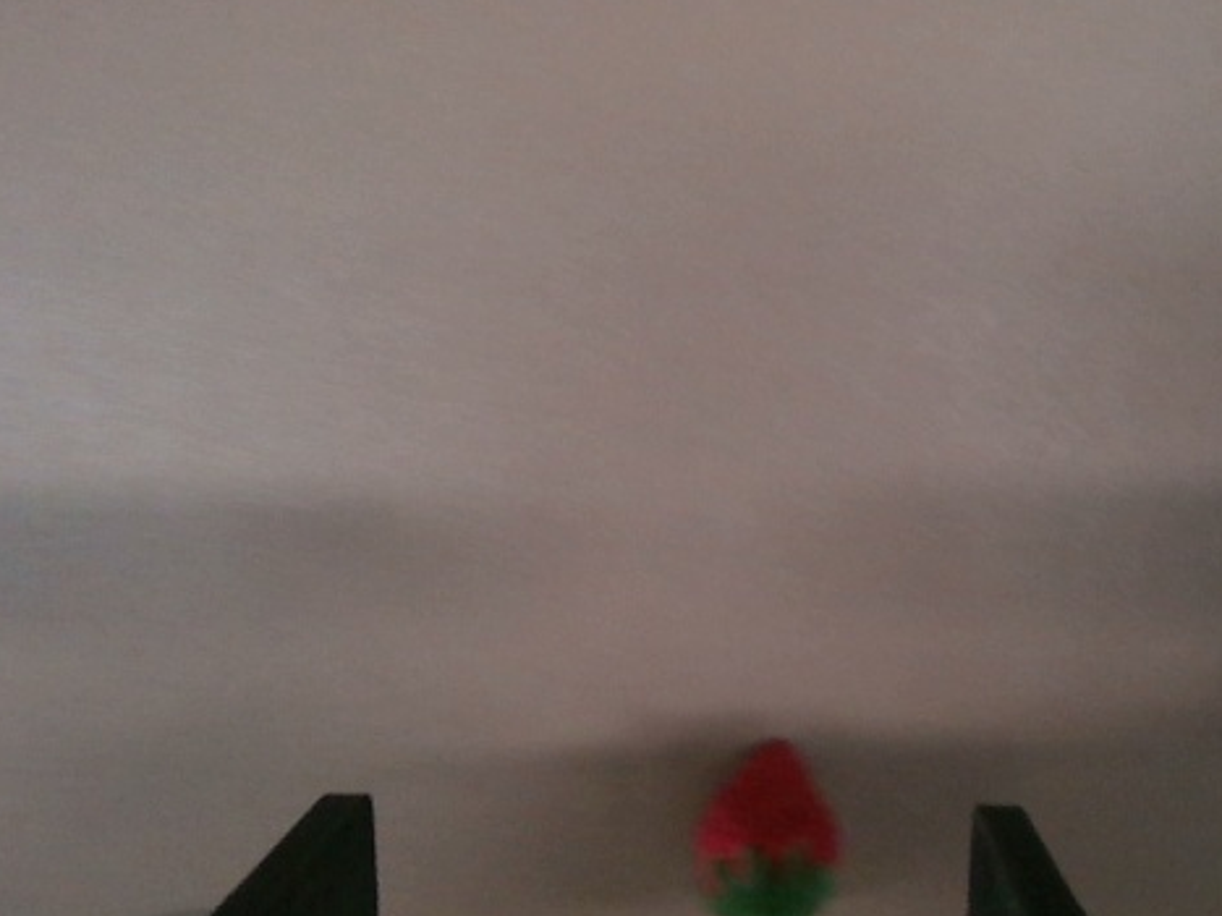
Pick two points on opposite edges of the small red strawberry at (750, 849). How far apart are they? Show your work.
Real size ≈ 3.2 cm
Edges: (699, 877), (829, 808)
Size in pixels = √((829 − 699)² + (877 − 808)²) = 147 px
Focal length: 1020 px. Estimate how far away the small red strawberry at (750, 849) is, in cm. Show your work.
Depth = focal length × real size / size in pixels = 1020 × 3.2 / 147 = 22.2 cm
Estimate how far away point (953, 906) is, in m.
0.239
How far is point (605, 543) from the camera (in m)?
0.232
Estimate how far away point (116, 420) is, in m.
0.226
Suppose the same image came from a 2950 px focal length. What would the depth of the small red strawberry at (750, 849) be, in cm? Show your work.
Depth = focal length × real size / size in pixels = 2950 × 3.2 / 147 = 64.2 cm
